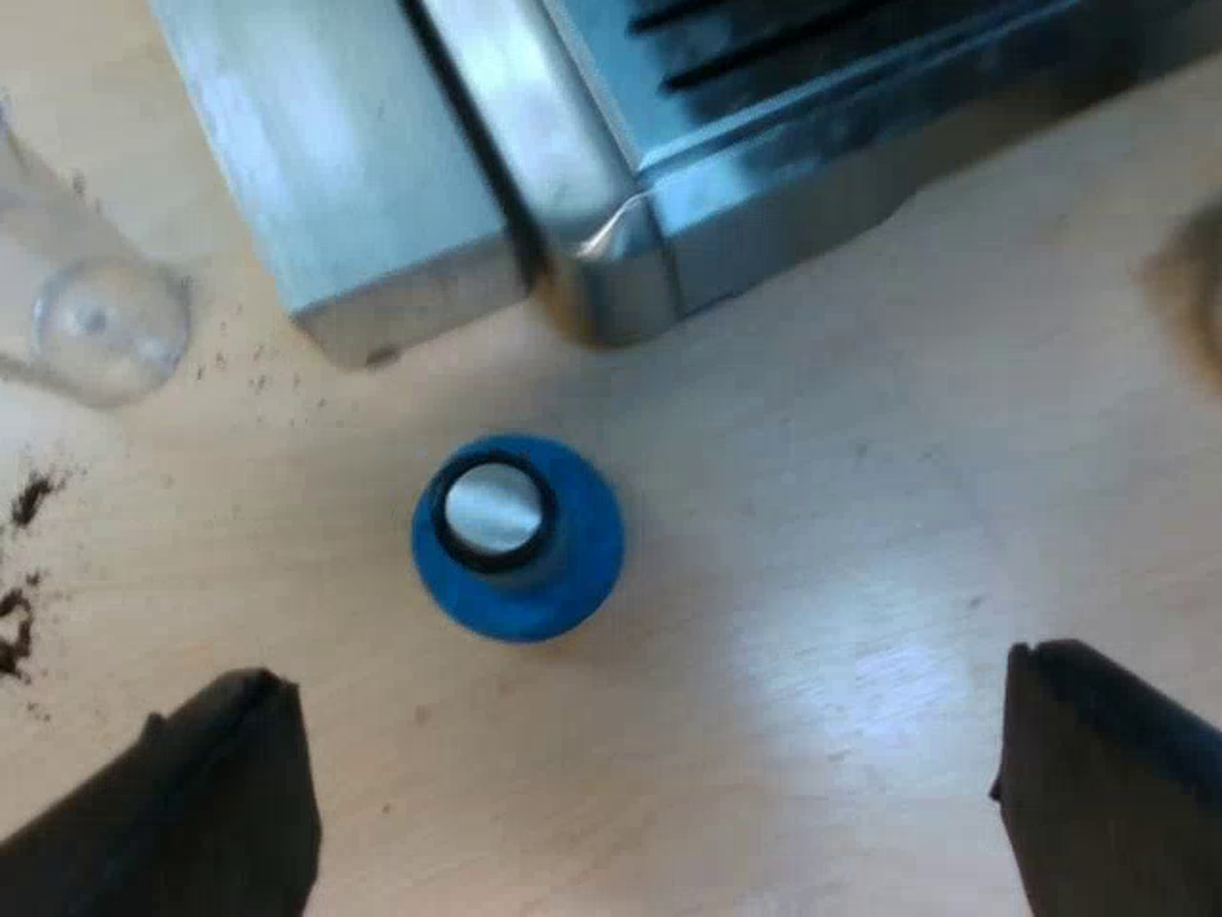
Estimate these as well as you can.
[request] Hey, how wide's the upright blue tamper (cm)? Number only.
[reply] 5.1
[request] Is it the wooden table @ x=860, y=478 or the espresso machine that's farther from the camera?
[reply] wooden table
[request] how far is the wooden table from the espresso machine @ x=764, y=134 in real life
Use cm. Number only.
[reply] 9.0
